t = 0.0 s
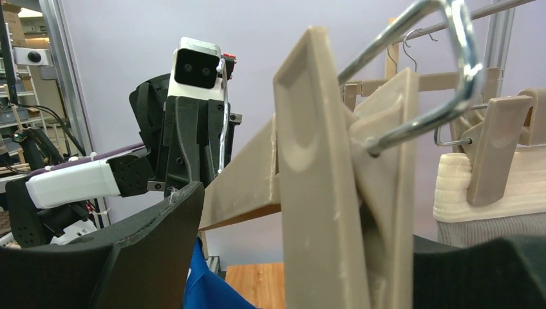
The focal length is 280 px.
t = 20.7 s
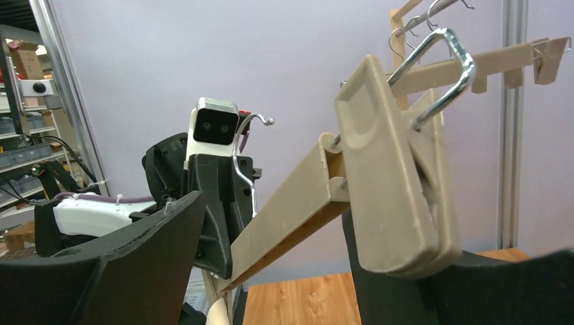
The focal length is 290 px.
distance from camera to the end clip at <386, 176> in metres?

0.066 meters

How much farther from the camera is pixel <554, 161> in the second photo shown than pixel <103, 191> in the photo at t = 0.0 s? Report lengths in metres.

0.214 meters

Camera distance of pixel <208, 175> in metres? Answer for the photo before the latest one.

0.224 meters

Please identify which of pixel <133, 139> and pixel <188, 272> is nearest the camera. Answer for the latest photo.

pixel <188, 272>

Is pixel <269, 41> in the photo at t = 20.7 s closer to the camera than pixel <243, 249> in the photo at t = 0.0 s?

yes

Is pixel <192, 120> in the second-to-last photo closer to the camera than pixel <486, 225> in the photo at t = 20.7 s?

yes

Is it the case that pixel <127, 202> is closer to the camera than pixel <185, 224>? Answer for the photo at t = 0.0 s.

no

